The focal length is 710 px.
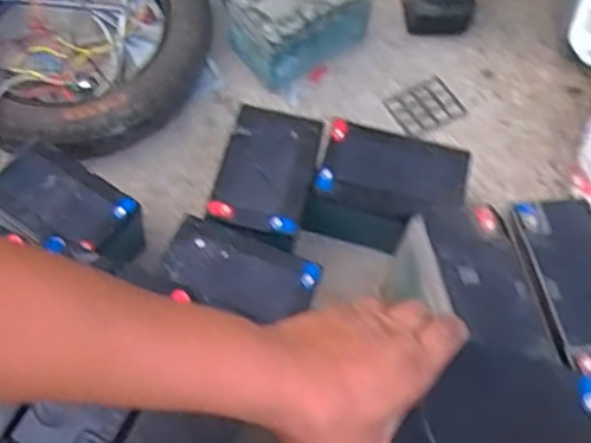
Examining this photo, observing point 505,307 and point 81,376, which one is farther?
point 505,307

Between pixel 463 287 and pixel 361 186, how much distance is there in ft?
0.57

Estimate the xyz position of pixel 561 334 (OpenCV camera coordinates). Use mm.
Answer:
(210, 91, 618)

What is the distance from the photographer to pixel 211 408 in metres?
0.37

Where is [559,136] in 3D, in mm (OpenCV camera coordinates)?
(310, -103, 913)

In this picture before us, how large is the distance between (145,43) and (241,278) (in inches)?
15.01

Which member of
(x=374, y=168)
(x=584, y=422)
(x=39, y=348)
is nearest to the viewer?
(x=39, y=348)

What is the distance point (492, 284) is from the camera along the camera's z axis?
637 mm

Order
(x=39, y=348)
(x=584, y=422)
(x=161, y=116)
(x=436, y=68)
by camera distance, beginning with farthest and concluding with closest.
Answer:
1. (x=436, y=68)
2. (x=161, y=116)
3. (x=584, y=422)
4. (x=39, y=348)

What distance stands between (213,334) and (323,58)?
0.63 metres

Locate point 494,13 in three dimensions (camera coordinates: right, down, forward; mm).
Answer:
(259, -278, 993)

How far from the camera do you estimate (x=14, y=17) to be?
0.88 metres

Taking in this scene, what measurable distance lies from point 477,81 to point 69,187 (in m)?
0.55

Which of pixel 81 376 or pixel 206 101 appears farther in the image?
pixel 206 101

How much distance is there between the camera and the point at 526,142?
0.93 m

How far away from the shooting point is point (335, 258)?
2.781ft

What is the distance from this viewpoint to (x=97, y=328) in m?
0.31

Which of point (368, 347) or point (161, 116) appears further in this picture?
point (161, 116)

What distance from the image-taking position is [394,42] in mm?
973

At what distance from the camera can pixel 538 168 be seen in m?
0.92

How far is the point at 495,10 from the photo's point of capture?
99.5 centimetres

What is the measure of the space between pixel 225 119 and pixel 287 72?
0.10 m

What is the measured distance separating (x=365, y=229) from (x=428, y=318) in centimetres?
38.2
